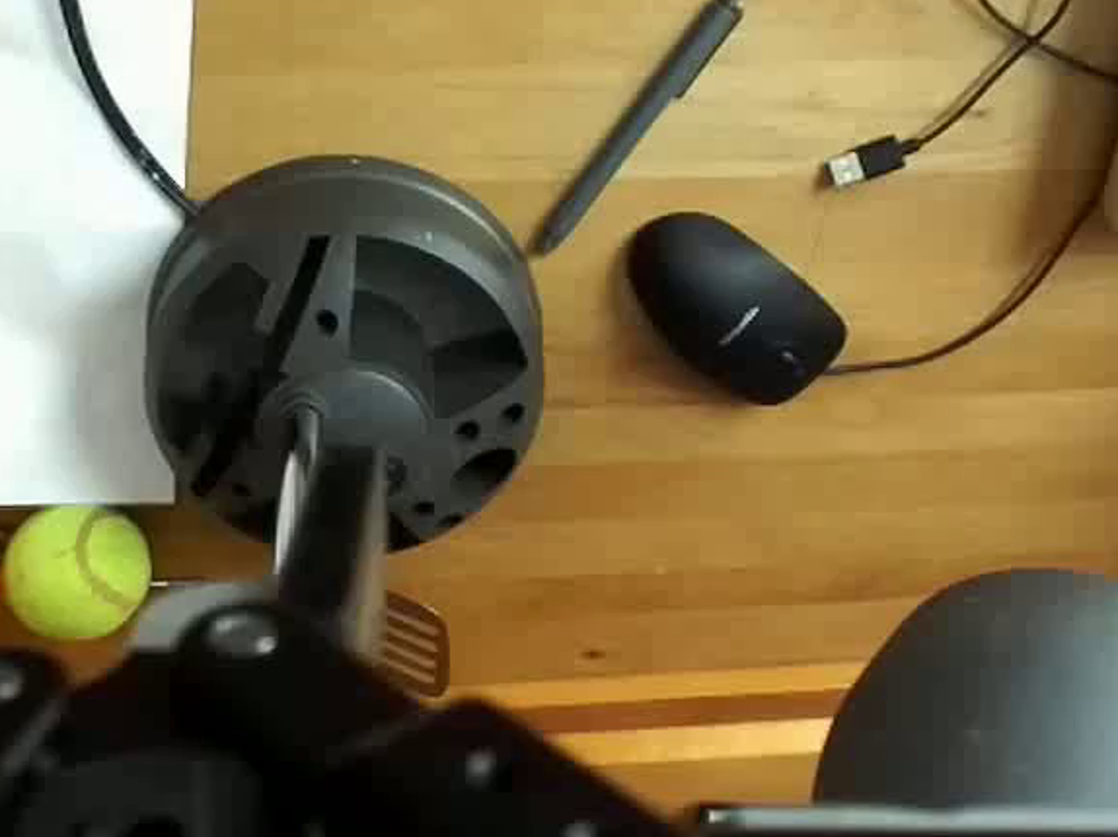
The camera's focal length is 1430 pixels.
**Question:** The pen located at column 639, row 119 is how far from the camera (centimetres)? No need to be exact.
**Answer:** 59 centimetres

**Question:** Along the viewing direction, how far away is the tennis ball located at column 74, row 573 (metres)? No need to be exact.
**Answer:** 0.61 metres

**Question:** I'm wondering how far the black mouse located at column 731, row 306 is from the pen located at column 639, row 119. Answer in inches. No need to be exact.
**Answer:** 4 inches

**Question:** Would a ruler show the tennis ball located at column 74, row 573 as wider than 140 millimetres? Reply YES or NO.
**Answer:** NO

